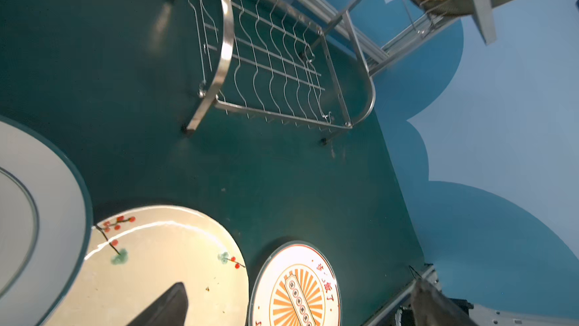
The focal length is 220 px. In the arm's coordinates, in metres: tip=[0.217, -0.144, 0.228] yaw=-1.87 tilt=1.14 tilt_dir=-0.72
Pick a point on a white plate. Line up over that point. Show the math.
White plate: pixel (37, 199)
Spot straight below the gripper: (159, 295)
Gap right in the picture ~ -0.115 m
Gap up in the picture ~ 0.064 m
Picture right, in the arm's axes = (cos(yaw), sin(yaw)) = (cos(-1.87), sin(-1.87)) = (-0.295, -0.956)
Picture up, in the arm's axes = (-sin(yaw), cos(yaw)) = (0.956, -0.295)
Move = gap right * picture right + gap up * picture up = -0.115 * (-0.295, -0.956) + 0.064 * (0.956, -0.295) = (0.095, 0.091) m
Goal = tip + move = (0.217, -0.144) + (0.095, 0.091) = (0.312, -0.053) m
Distance to move = sqrt(0.095**2 + 0.091**2) = 0.132 m
Lined up to begin with (within 0.02 m)? 0.132 >= 0.02, so no
